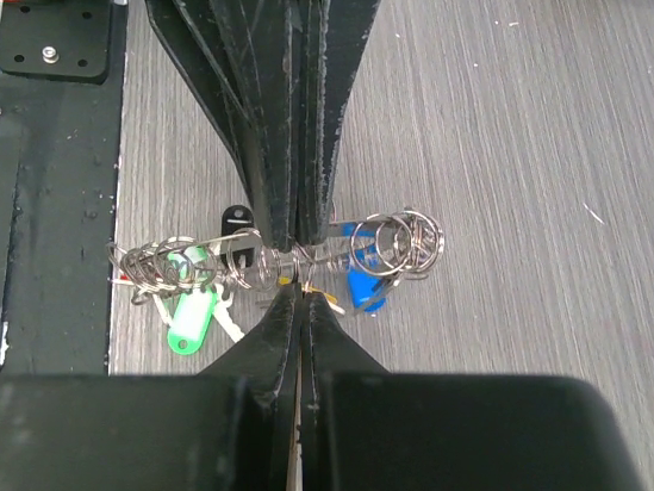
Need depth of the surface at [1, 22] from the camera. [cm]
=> 31 cm.
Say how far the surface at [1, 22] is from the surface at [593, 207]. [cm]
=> 47 cm.
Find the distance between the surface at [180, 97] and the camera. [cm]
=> 33 cm.
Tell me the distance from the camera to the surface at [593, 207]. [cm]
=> 39 cm.
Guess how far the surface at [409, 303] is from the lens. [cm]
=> 33 cm.
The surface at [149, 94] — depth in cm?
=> 33 cm.
